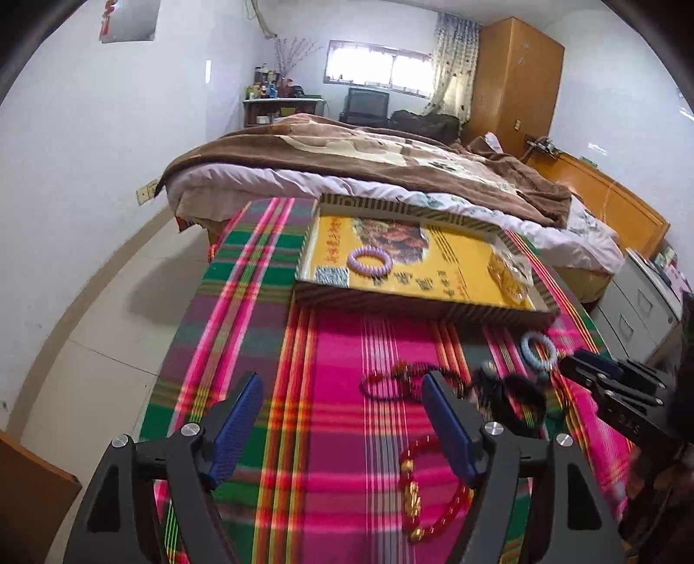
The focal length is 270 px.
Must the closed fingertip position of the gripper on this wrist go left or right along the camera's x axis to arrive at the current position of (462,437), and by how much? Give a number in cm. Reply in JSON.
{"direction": "right", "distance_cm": 3.9}

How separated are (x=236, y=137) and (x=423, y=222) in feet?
2.42

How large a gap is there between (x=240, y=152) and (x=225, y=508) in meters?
0.87

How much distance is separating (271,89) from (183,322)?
2.74m

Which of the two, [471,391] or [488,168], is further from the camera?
[488,168]

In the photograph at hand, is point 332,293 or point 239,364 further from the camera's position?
point 332,293

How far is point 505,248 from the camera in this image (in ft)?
1.29

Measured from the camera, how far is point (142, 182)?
1033 mm

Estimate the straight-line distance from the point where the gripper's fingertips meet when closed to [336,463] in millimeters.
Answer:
79

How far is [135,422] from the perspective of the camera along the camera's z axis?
0.55 m

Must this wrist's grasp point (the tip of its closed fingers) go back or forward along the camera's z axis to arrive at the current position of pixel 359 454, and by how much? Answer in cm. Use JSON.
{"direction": "forward", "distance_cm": 3.4}

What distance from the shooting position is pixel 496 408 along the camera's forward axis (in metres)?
0.19

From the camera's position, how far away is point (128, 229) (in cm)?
102.3

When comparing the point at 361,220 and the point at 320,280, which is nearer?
the point at 320,280

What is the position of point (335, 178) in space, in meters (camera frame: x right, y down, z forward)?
(-0.024, -0.354, 0.696)

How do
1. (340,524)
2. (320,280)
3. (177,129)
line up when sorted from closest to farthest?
(340,524), (320,280), (177,129)

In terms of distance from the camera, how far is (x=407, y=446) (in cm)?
17.2

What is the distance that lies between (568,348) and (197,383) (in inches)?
16.83

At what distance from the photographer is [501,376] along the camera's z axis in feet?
0.73

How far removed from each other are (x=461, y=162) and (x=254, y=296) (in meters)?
1.50

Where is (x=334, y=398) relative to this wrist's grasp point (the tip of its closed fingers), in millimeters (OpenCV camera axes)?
(-7, 38, 66)

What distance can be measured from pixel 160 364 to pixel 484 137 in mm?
2522

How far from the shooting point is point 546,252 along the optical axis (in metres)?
0.71

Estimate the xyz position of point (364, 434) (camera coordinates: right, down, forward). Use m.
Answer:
(0.014, 0.094, 0.177)

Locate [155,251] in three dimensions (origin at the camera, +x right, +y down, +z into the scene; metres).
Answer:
(-0.988, -0.271, 1.121)

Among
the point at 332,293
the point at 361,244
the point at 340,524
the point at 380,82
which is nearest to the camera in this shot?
the point at 340,524

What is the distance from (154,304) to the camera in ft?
2.90
